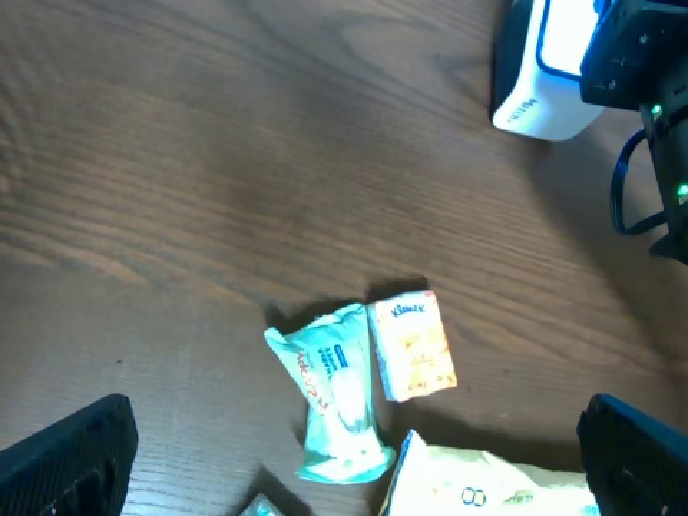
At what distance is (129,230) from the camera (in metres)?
0.33

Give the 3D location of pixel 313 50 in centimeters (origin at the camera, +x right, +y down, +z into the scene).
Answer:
(-2.6, -17.7, 39.8)

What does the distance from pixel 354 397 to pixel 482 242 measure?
0.18m

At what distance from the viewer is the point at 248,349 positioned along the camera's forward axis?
338mm

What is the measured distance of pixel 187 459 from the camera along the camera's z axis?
315 millimetres

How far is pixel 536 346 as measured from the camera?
39.8 centimetres

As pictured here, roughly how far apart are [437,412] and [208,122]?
0.947 ft

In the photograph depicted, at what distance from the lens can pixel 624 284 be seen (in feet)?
1.42

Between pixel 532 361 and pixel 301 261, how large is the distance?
214 mm

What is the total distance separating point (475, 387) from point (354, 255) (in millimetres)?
146

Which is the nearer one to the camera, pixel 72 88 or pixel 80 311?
pixel 80 311

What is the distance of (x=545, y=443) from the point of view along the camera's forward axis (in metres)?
0.38

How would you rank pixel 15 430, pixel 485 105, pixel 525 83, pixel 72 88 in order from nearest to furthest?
pixel 15 430 < pixel 72 88 < pixel 525 83 < pixel 485 105

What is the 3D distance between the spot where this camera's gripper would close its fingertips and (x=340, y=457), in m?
0.23

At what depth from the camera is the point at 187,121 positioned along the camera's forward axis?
14.13 inches

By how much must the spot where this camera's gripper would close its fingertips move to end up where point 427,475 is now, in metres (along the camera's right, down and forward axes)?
(0.057, 0.116, 0.224)

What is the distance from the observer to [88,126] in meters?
0.34

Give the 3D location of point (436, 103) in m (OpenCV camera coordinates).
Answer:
(0.084, -0.139, 0.419)

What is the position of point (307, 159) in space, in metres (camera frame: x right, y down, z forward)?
(-0.029, -0.079, 0.378)

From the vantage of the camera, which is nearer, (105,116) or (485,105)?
(105,116)

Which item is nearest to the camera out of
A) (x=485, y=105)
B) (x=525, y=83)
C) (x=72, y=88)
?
(x=72, y=88)

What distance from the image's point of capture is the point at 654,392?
0.42 meters

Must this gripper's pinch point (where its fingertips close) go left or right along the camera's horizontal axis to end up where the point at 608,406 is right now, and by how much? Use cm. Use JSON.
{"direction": "right", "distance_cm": 4.7}

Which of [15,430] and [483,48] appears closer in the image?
[15,430]

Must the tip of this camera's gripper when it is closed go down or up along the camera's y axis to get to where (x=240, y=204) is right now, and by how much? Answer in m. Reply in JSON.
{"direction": "up", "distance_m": 0.075}

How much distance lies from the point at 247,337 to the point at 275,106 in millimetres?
186

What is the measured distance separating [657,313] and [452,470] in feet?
0.90
